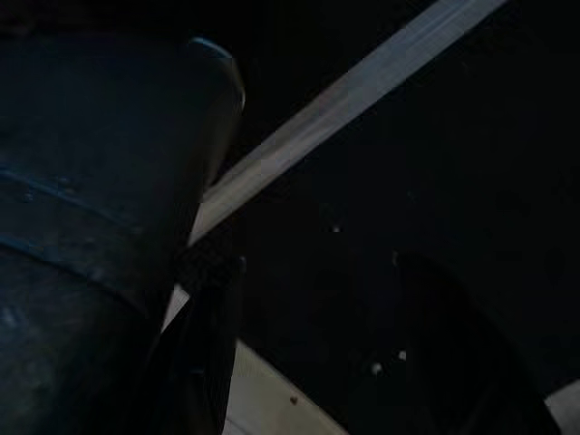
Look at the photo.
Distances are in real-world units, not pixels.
Distance (pixel 195,390, pixel 229,268)	35 mm
shallower of pixel 229,268 and pixel 195,390	Pixel 195,390
